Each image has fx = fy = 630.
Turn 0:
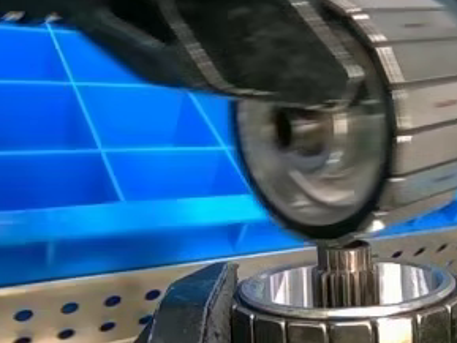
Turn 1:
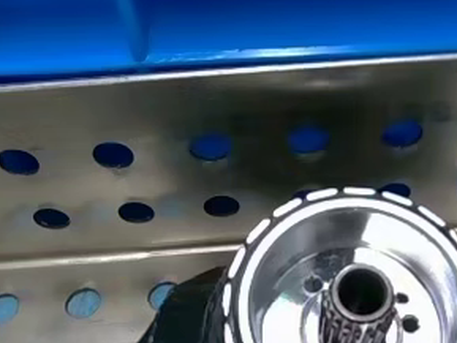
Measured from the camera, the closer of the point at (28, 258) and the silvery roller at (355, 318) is the silvery roller at (355, 318).
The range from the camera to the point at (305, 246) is 9 cm.
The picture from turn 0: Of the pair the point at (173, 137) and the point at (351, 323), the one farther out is the point at (173, 137).
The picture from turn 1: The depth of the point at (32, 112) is 9 cm.
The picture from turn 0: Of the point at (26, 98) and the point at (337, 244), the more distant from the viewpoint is the point at (26, 98).
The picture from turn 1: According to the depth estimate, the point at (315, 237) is 9 cm from the camera.
